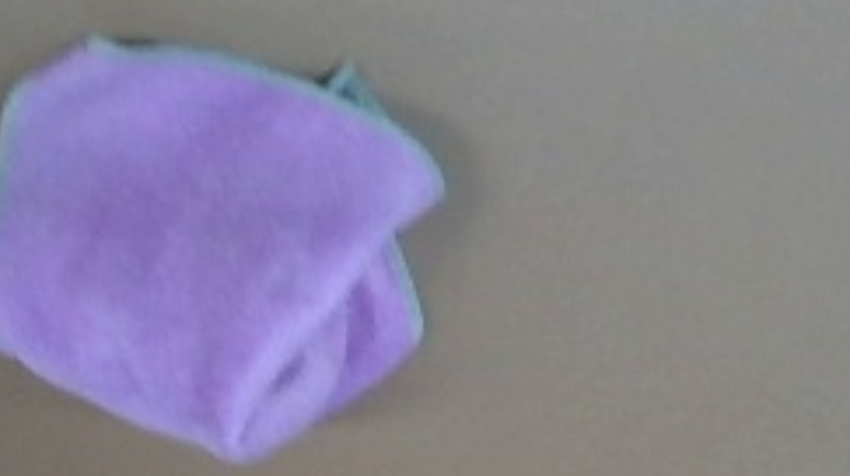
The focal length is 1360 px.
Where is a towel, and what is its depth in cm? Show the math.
Position in the image: (190, 260)
Opposite edges: (175, 434), (230, 57)
Span in the image = √((230 − 175)² + (434 − 57)²) = 381 px
Physical span ≈ 13.5 cm
Depth = focal length × physical span ÷ span in the image = 1360 × 13.5 ÷ 381 = 48.2 cm
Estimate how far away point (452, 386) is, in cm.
51.5
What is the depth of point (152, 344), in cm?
47.7
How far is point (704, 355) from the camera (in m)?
0.51
